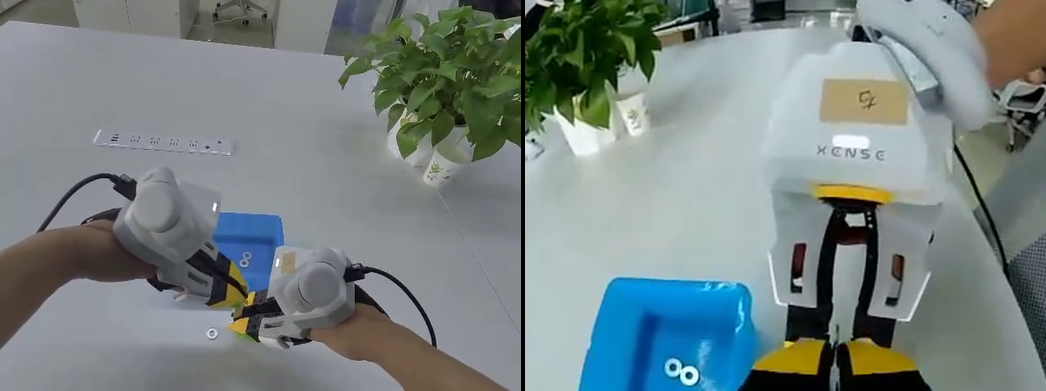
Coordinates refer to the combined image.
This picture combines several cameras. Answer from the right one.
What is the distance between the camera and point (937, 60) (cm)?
7.5cm
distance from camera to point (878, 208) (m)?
0.134m
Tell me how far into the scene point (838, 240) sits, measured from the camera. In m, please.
0.162m
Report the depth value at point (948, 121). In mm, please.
90mm
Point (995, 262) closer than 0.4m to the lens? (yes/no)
yes
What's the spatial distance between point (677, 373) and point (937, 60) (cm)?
24.9cm
